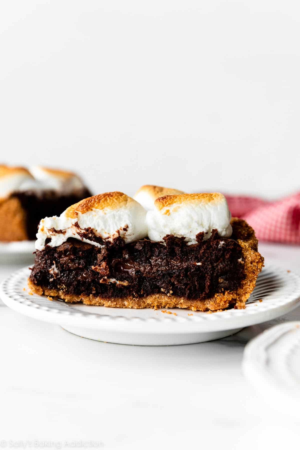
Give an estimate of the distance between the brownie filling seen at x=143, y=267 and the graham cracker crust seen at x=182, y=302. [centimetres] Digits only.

2.6

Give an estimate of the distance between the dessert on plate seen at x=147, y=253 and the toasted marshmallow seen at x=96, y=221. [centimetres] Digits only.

3.0

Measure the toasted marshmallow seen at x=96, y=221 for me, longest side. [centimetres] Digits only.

5.5

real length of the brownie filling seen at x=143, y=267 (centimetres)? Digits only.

10.4

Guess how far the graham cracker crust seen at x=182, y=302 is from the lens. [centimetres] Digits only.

37.0

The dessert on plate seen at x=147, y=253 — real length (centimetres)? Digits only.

11.1

